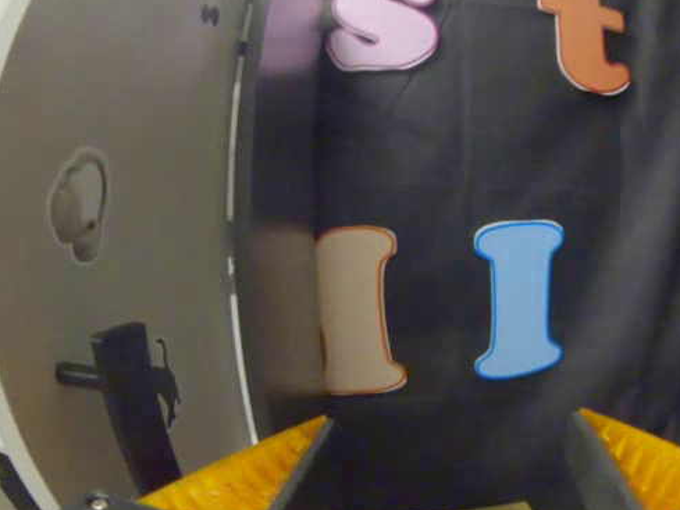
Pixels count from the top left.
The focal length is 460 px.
[INFO] the spot at pixel (x=273, y=450) camera range: 12.7 cm
[INFO] the spot at pixel (x=263, y=109) to the spot at pixel (x=541, y=388) straight line: 71.4 cm
[INFO] estimated 3D distance, the spot at pixel (x=312, y=242) to the spot at pixel (x=620, y=288): 55.3 cm
[INFO] camera-to-spot at pixel (x=263, y=109) distance: 37.3 cm
